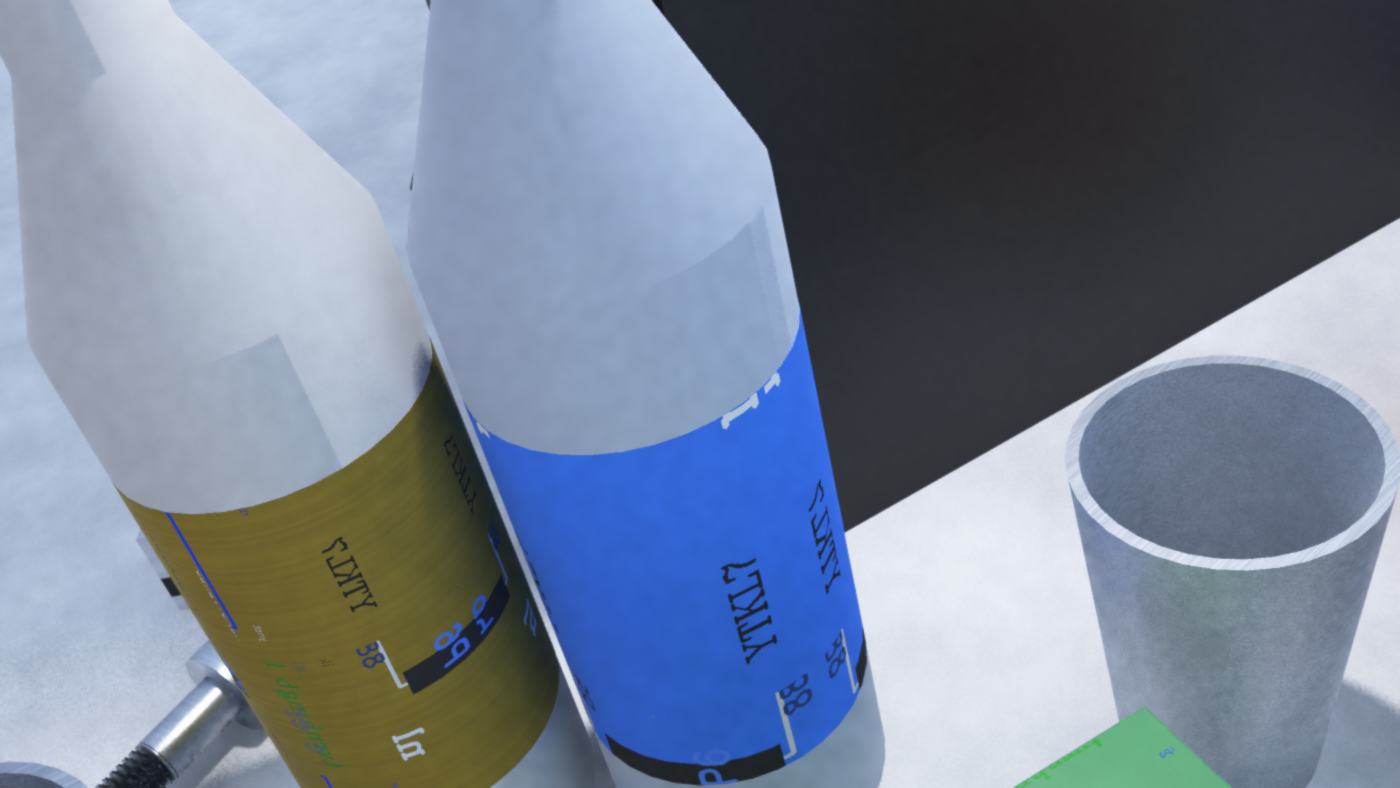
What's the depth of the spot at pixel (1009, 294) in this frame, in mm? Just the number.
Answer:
457
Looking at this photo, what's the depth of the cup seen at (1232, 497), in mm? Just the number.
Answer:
367
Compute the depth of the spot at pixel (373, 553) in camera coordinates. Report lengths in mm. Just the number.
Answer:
319
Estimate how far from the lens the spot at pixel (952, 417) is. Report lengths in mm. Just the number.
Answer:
472
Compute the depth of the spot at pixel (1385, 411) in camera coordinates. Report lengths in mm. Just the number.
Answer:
466
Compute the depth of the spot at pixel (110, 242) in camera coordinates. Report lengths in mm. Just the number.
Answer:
273
